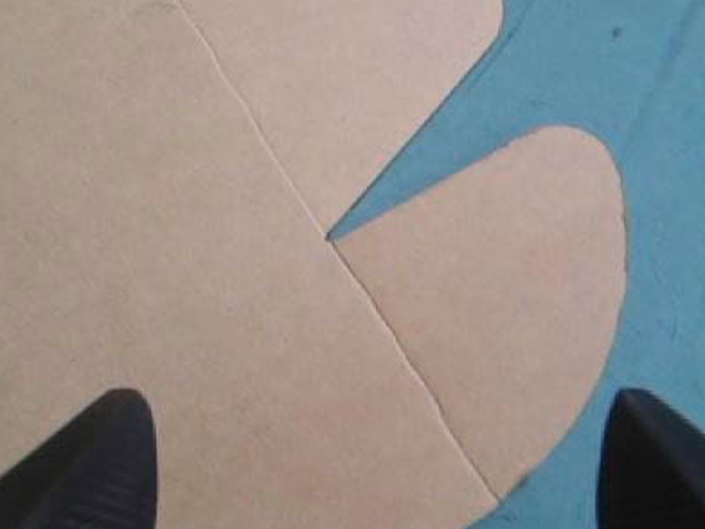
Operator: From the camera, how far is the box at pixel (62, 153)? Use mm.
Robot: 299 mm
Operator: From the camera, how far is the spot at pixel (331, 274)? Use mm.
Robot: 296 mm
Operator: What is the depth value of the spot at pixel (445, 432)? Use mm.
Robot: 291 mm
